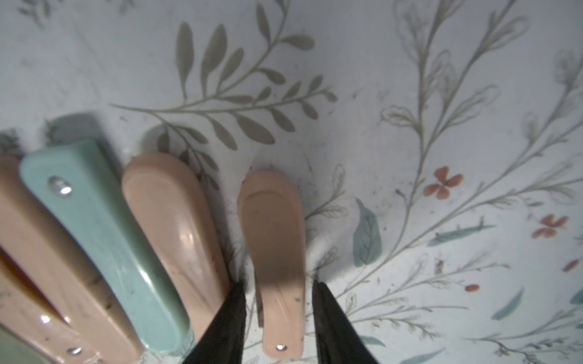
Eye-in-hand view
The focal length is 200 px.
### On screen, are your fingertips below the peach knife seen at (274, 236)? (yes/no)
yes

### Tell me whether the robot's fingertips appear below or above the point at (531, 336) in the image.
above

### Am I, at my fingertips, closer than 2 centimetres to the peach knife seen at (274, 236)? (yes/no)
no

